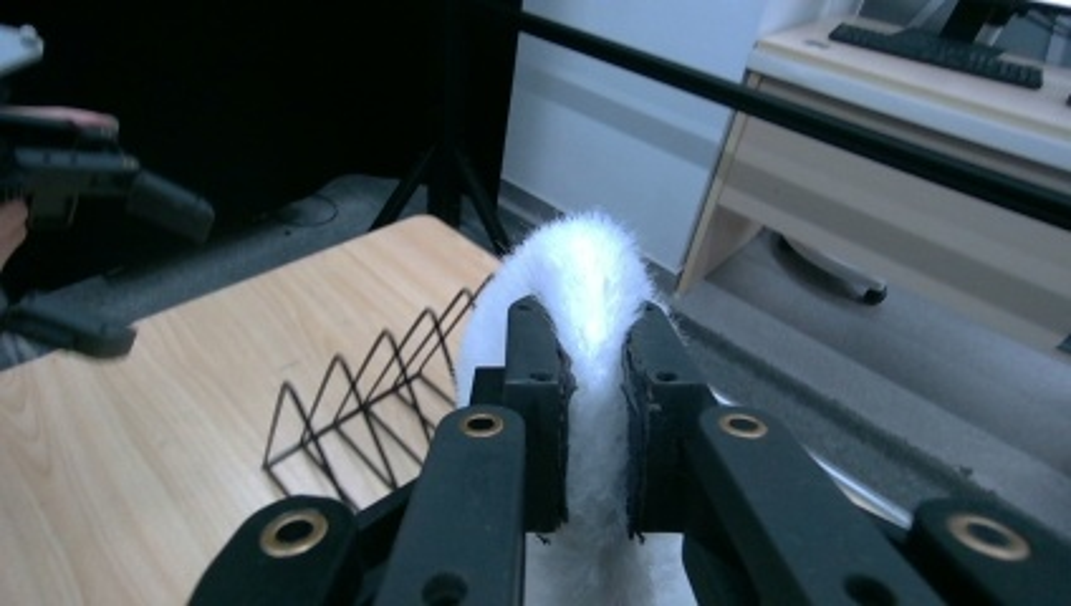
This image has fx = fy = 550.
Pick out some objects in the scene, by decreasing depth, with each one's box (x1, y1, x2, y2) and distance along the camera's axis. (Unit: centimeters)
- black tripod stand: [369, 0, 510, 255]; 167.5 cm
- black keyboard: [829, 23, 1043, 88]; 125.6 cm
- wooden desk: [677, 20, 1071, 359]; 111.0 cm
- black wire rack: [263, 285, 482, 510]; 47.9 cm
- wooden desk: [0, 217, 498, 606]; 42.1 cm

